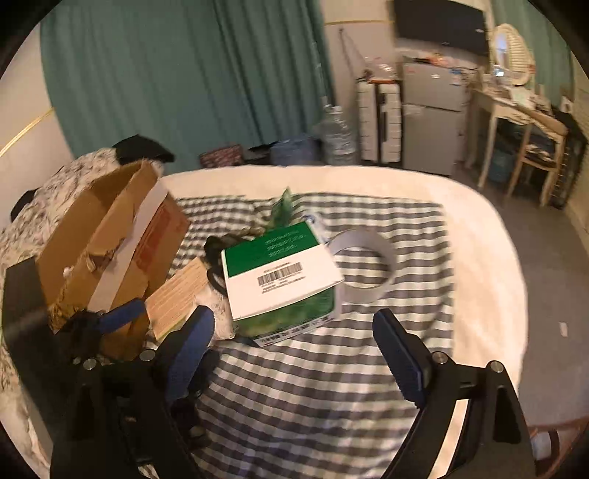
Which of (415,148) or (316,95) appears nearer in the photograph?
(415,148)

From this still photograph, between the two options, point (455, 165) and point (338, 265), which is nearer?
point (338, 265)

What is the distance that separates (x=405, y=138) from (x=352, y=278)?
1.412 meters

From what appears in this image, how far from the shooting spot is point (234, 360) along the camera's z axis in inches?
8.21

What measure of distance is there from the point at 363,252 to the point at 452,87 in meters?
1.444

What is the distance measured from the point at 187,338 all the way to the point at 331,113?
1.653 meters

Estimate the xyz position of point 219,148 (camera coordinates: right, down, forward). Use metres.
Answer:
(-0.642, -0.850, 1.758)

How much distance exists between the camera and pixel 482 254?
215mm

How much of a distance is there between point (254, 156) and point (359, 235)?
1.869 meters

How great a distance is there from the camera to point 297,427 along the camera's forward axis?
5.91 inches

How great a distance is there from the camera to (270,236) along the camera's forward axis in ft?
0.671

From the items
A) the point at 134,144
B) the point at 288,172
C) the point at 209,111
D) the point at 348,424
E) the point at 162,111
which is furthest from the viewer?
the point at 209,111

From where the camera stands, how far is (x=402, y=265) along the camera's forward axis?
9.36 inches

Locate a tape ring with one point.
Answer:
(368,265)

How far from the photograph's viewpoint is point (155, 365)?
0.061 meters

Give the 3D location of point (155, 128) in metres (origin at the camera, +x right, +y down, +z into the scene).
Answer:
(-0.901, -0.771, 1.123)

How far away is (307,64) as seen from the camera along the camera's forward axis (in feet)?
4.671

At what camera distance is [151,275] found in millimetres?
274
